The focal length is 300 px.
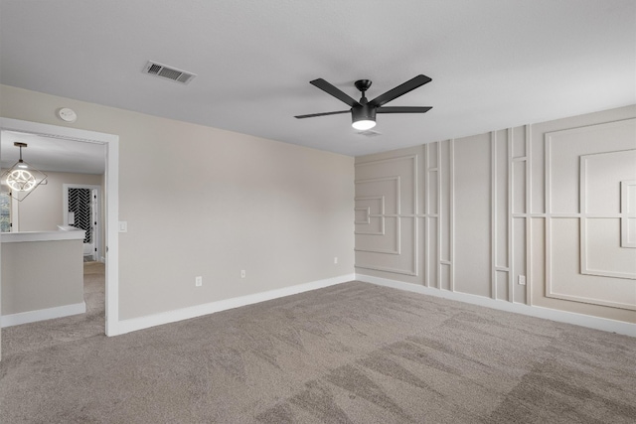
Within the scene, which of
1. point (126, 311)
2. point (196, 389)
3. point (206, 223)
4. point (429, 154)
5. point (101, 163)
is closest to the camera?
point (196, 389)

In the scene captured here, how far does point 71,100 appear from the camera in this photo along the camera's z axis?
303 cm

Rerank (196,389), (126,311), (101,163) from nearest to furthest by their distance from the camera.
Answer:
(196,389)
(126,311)
(101,163)

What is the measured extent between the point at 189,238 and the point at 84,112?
1729 mm

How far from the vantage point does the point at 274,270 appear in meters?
4.71

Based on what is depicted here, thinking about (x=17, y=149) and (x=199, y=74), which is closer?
(x=199, y=74)

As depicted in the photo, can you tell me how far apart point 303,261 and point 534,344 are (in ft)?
10.7

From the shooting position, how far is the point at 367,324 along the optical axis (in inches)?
139

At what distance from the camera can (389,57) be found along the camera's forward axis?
2.24m

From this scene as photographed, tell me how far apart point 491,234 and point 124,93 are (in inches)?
187

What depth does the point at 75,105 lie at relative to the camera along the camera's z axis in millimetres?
3051

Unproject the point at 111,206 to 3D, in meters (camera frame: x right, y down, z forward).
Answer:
(-2.23, -0.06, 3.25)

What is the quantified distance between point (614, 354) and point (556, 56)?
271cm

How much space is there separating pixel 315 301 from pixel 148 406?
2.68 m

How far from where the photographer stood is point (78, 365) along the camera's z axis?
100 inches

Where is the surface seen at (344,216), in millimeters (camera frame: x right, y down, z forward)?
(513, 97, 5852)

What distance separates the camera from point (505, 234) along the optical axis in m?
4.12

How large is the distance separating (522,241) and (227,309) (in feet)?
13.3

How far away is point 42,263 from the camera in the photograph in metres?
3.75

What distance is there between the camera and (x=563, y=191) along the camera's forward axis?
3.63 m

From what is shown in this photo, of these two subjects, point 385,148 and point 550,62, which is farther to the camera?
point 385,148

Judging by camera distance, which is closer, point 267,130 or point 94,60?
point 94,60

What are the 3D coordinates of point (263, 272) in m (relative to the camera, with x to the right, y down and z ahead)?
(-0.82, 0.92, 4.57)
